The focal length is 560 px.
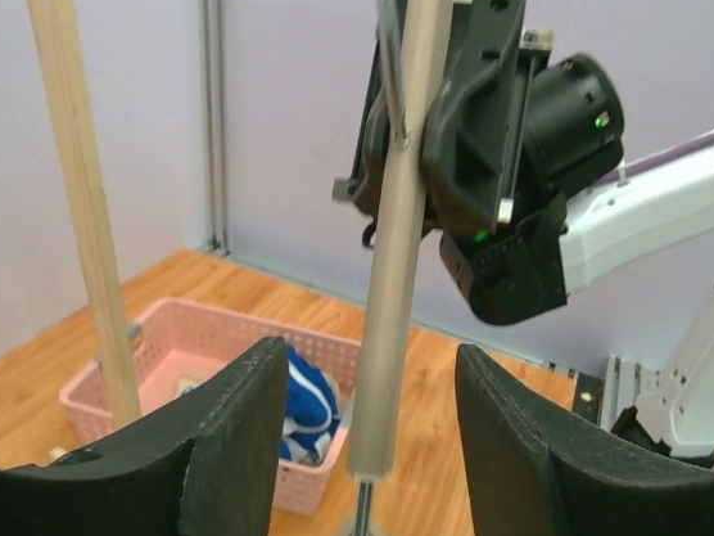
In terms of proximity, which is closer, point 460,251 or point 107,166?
point 460,251

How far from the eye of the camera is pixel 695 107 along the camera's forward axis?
0.660 meters

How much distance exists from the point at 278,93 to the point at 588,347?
2.111 ft

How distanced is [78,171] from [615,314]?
74.7 cm

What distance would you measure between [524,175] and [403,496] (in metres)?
0.416

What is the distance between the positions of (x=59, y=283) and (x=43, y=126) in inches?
8.56

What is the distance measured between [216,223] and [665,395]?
818 mm

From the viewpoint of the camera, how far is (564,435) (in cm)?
8.3

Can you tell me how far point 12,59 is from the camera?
2.081ft

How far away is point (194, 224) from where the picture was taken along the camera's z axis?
1.024 m

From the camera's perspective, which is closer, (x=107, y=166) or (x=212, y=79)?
(x=107, y=166)

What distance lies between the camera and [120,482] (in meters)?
0.054

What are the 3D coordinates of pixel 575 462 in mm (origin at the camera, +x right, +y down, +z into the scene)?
(28, 25, 69)

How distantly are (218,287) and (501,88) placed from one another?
760mm

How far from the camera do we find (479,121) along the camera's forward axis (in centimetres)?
21.4

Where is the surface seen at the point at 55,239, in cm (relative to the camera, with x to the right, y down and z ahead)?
(-40.7, -3.8, 75.6)

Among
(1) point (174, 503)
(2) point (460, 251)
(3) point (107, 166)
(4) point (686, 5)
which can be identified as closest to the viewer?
(1) point (174, 503)

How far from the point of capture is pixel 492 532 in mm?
96

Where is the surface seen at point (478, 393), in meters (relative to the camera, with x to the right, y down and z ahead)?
(0.025, 0.025, 0.111)

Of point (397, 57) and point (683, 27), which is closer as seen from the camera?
point (397, 57)

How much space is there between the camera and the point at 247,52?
901 mm

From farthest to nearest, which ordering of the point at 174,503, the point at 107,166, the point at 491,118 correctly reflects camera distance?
1. the point at 107,166
2. the point at 491,118
3. the point at 174,503

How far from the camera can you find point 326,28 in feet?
2.731
